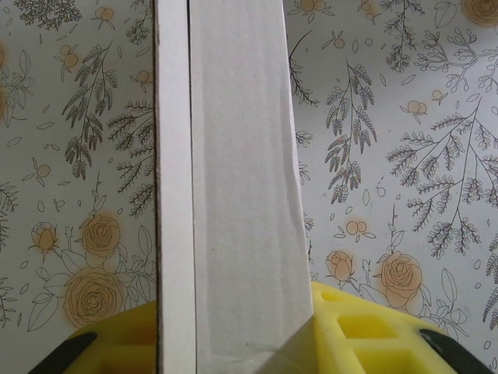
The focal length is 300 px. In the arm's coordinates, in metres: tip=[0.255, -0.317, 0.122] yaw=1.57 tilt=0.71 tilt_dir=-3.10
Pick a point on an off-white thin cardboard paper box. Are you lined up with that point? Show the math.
Off-white thin cardboard paper box: pixel (253, 295)
Going straight down, the gripper lands at: (257, 298)
Gap right in the picture ~ 0.000 m
Gap up in the picture ~ 0.003 m
Picture right, in the arm's axes = (cos(yaw), sin(yaw)) = (cos(1.57), sin(1.57)) = (0.001, 1.000)
Picture up, in the arm's axes = (-sin(yaw), cos(yaw)) = (-1.000, 0.001)
Move = gap right * picture right + gap up * picture up = 0.000 * (0.001, 1.000) + 0.003 * (-1.000, 0.001) = (-0.003, 0.000) m
Target = tip + move = (0.255, -0.317) + (-0.003, 0.000) = (0.252, -0.317) m
Distance to move = sqrt((-0.003)**2 + 0.000**2) = 0.003 m
Lined up (within 0.02 m)? 0.003 < 0.02, so yes
